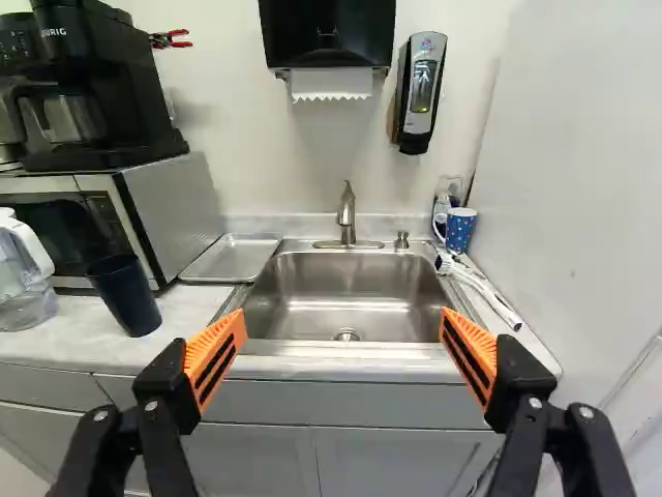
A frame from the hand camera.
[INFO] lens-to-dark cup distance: 47.7cm.
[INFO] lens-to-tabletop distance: 59.9cm.
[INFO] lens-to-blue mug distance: 78.6cm.
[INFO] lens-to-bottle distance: 85.2cm.
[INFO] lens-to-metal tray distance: 81.6cm.
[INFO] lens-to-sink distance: 91.4cm.
